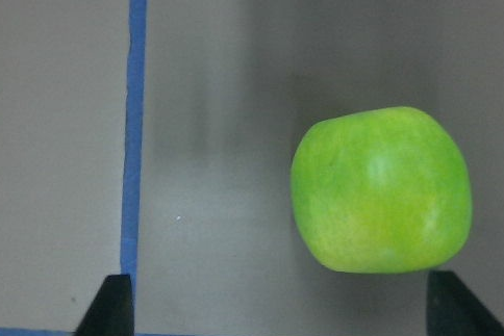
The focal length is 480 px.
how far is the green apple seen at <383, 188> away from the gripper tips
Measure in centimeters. Around 6.4 centimeters, I'd say.
